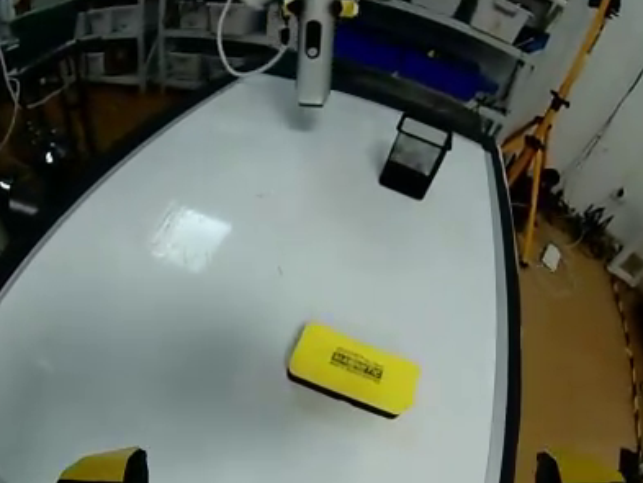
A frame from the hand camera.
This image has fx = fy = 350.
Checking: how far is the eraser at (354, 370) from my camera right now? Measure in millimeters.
roughly 275 millimeters

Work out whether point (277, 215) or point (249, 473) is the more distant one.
point (277, 215)

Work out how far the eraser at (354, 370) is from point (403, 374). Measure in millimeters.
roughly 44 millimeters

